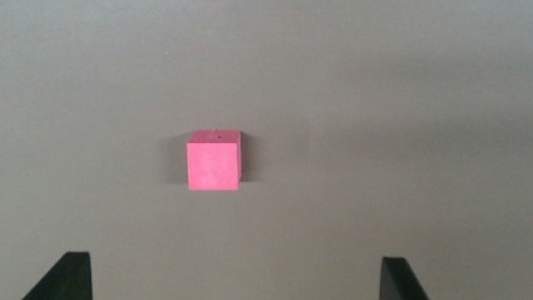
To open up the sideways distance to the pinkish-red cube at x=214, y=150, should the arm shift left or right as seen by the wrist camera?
right

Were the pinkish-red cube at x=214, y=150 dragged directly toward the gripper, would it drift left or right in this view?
right

